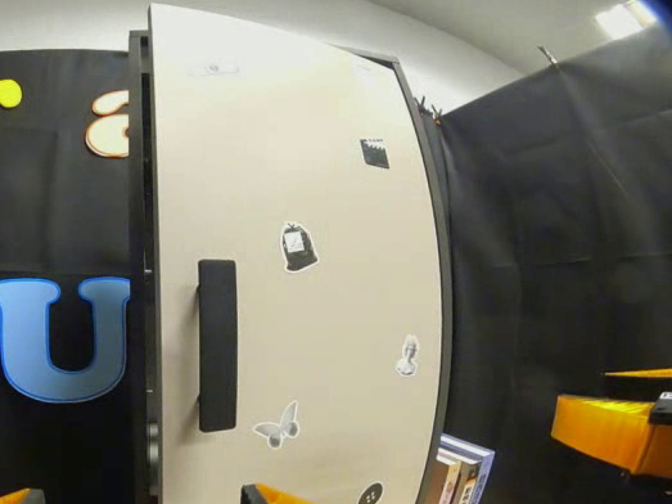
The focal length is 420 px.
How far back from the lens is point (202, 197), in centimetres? 31.7 centimetres
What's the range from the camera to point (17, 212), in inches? 24.8 inches
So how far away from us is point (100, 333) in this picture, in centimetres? 65.9 centimetres
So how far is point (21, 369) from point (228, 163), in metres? 0.628 metres
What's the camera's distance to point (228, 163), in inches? 13.3 inches
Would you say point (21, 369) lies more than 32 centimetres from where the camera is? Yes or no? yes
